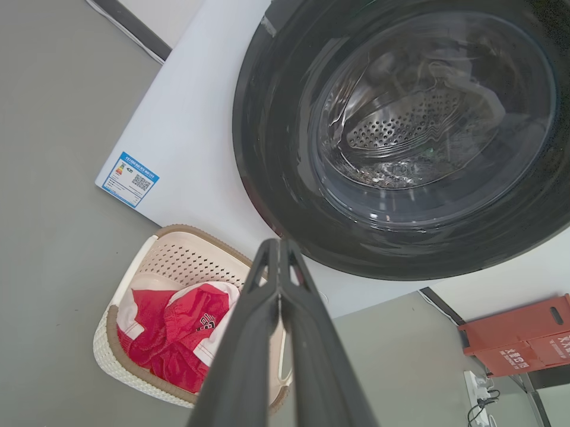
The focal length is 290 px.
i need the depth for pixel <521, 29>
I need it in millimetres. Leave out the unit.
274
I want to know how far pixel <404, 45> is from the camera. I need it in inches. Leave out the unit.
12.5
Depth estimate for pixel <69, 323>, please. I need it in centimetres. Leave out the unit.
42.6
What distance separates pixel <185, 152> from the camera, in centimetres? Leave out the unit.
45.5
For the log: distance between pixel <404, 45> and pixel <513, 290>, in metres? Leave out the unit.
1.401
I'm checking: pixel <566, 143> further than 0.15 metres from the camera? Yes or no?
yes
